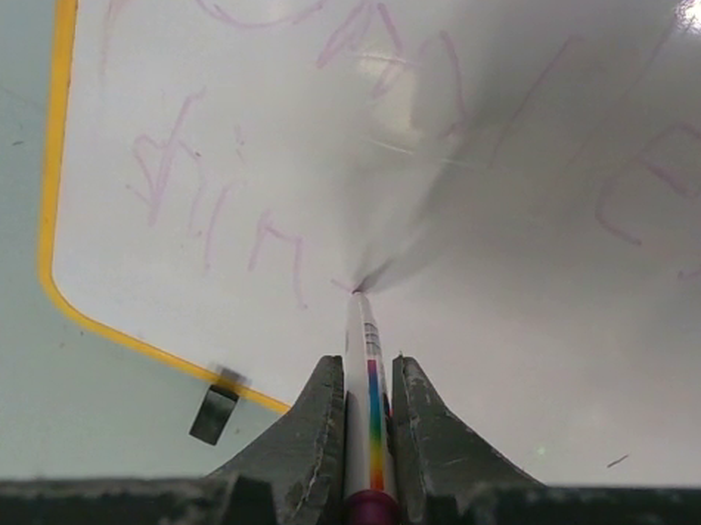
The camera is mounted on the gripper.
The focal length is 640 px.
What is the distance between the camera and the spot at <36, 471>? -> 28.1cm.
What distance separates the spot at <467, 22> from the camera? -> 17.5cm.
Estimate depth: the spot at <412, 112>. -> 19.2cm.
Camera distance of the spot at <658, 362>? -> 23.1cm.
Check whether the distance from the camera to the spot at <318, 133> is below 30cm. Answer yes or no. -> Yes.
